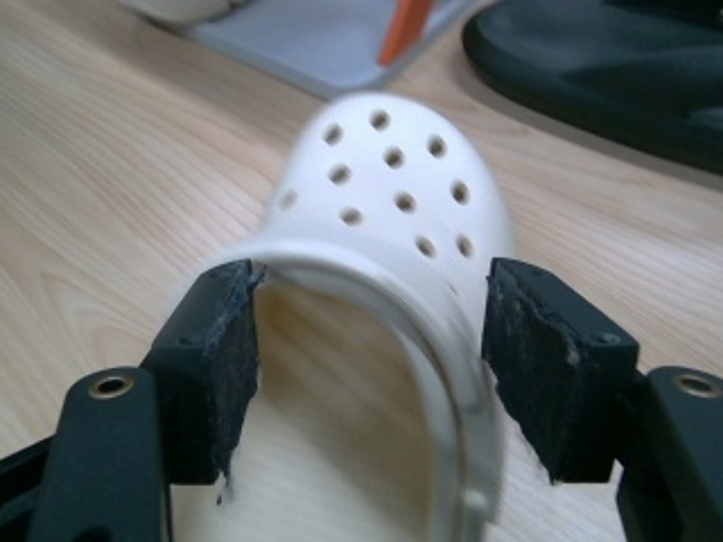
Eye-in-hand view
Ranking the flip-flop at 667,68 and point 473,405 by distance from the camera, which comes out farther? The flip-flop at 667,68.
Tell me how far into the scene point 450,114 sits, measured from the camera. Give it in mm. About 283 mm.
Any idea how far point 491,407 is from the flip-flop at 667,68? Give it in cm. About 20.5 cm.
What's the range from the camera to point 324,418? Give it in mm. About 189 mm.
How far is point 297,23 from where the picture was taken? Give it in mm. About 325 mm.
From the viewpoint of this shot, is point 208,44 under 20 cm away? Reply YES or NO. NO.
